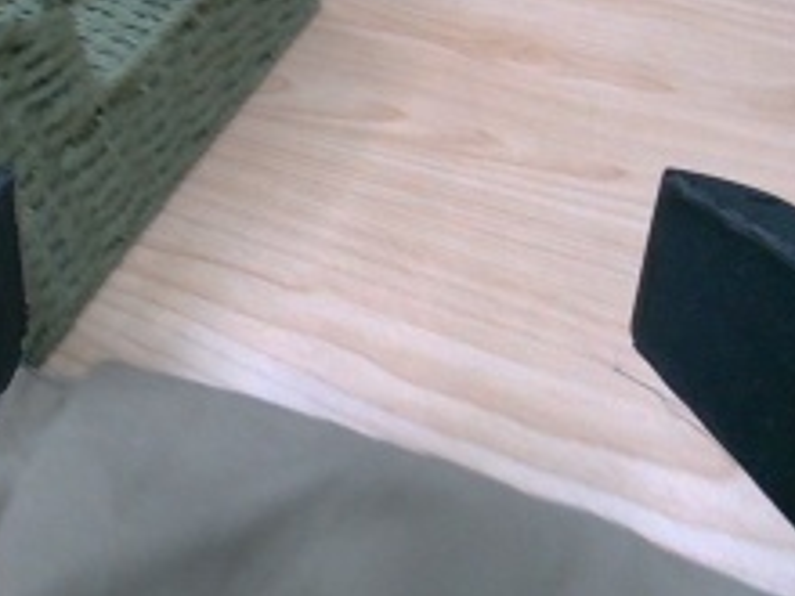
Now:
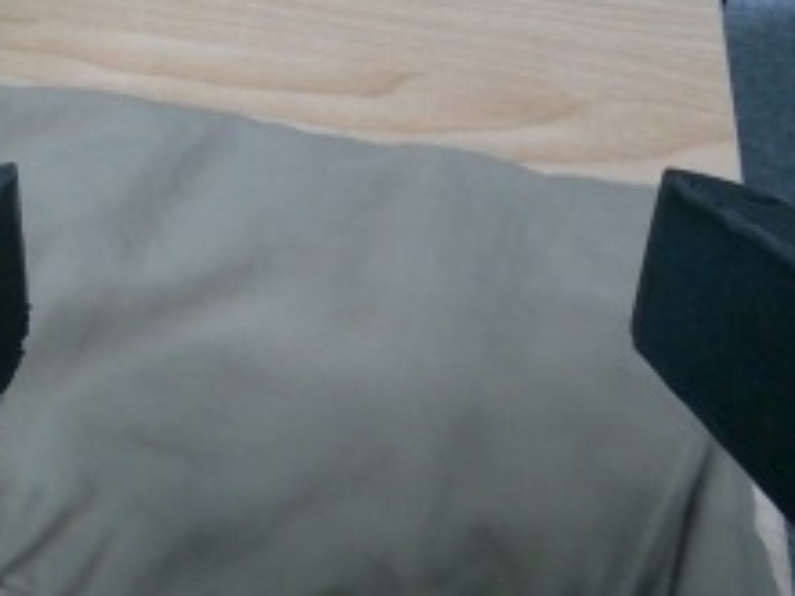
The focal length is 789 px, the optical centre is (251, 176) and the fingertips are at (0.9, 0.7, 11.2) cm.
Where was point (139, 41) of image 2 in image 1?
[427, 343]
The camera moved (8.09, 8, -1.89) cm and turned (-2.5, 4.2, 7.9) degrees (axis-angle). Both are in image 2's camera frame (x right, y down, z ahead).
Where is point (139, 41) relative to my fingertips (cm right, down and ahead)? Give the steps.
Same point in image 1: (427, 343)
Lens distortion: small
Corrected for the turn = (427, 343) rotated by (2.5, -4.2, -7.9) degrees = (385, 284)
Parallax in x = 385 − 139 = 246 px
Pixels from centre = 385 − 251 = 134 px
Depth = (focal length × move right − pixels from centre × move ahead) / parallax = (789 × 8.09 − 134 × (-1.89)) / 246 = (6383.01 − (-253.26)) / 246 = 6636.27 / 246 = 27.0 cm
Right of the camera = (x − centre x) × depth / focal length = (139 − 251) × 27.0 / 789 = -3.8 cm
Down from the camera = (y − centre y) × depth / focal length = (41 − 176) × 27.0 / 789 = -4.6 cm
From the fingertips = (right, down, depth) − fingertips = (-3.8, -4.6, 27.0) − (0.9, 0.7, 11.2) = (-4.7, -5.3, 15.8) cm
Is that point where the fingertips would close? no
